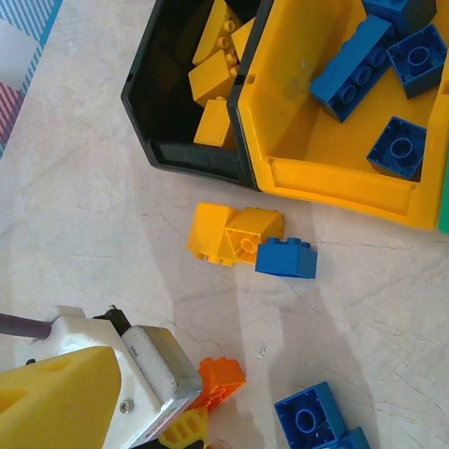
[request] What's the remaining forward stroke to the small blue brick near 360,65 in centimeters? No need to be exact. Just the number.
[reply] 20
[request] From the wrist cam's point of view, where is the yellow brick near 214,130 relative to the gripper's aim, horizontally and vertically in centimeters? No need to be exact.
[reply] 5 to the left, then 1 up
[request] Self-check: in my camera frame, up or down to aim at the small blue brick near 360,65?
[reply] up
